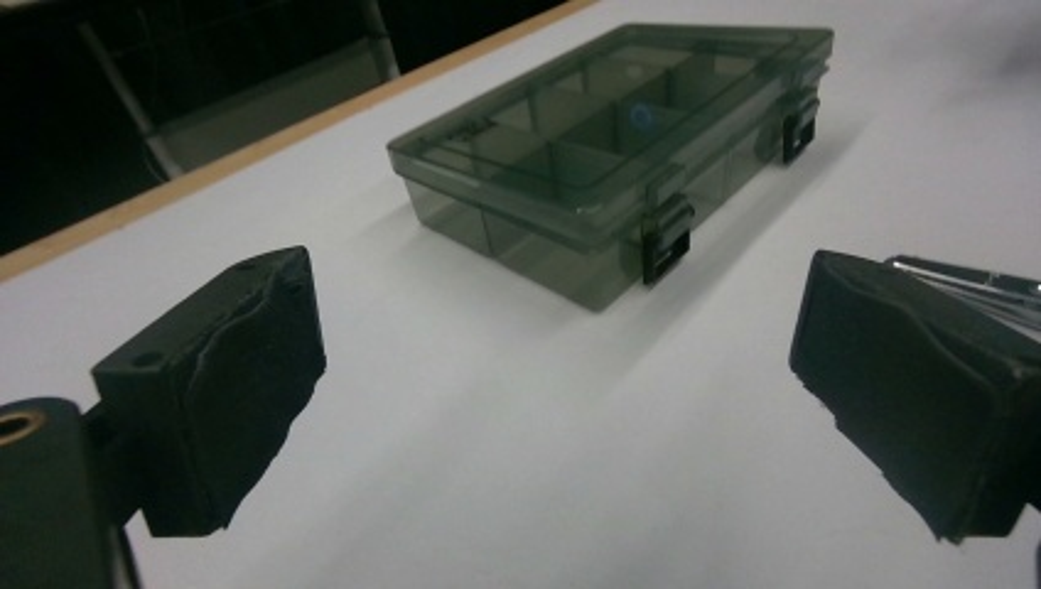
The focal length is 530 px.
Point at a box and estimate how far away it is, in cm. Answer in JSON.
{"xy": [622, 190], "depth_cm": 19.1}
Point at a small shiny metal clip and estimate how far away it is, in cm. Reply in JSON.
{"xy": [1002, 295], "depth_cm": 18.1}
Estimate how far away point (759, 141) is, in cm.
25.5
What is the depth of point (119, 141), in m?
1.39
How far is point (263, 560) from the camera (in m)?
0.16
